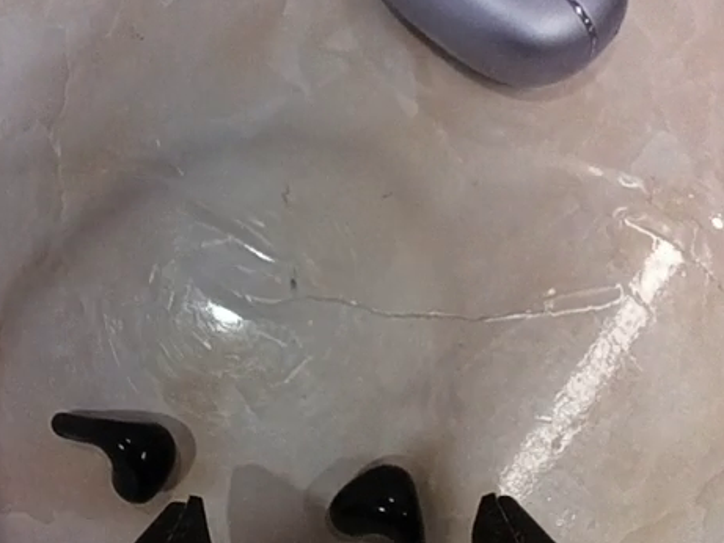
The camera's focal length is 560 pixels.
What's the distance from my viewpoint to pixel (x=321, y=36), in centimeters? Round it.
12 cm
the depth at pixel (x=208, y=14), in centimeters? Round it.
12 cm
distance camera pixel (x=630, y=27)
(in centimeters) Round it.
12 cm
Find the distance between pixel (x=77, y=484) and the camera. (in centimeters) Round it.
11 cm
Has pixel (x=21, y=272) got more than 5 cm of space between it and the camera?
yes
I need to know: is pixel (x=316, y=212) over 20 cm from the camera?
no
Pixel (x=321, y=36) and pixel (x=208, y=14): distance, in centimeters? Round it.
3 cm
